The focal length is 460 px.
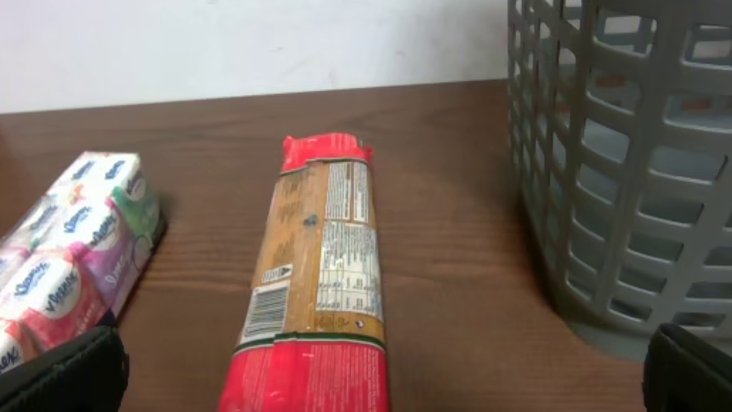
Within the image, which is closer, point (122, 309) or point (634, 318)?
point (634, 318)

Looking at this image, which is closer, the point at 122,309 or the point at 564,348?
the point at 564,348

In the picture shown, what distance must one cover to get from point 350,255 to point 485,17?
0.395 metres

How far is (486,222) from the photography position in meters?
0.383

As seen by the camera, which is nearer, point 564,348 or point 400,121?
point 564,348

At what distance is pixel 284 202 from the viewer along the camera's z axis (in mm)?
376

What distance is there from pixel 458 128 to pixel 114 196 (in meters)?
0.349

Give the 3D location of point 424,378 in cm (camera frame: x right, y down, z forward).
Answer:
(3.4, 10.0, 27.3)

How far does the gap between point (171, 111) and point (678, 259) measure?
0.580 m

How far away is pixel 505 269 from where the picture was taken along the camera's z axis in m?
0.339

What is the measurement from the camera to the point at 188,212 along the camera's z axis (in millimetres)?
419

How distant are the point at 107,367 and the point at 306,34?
0.548 metres

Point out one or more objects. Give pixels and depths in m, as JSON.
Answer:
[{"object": "long packet", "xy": [46, 284], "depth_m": 0.254}]

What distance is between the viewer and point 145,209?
14.03 inches

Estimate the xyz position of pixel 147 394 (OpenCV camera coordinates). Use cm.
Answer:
(-13.1, 11.3, 27.2)

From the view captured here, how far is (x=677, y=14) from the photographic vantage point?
0.152 metres

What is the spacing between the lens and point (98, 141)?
0.548 metres

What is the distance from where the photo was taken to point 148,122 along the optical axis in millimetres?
580
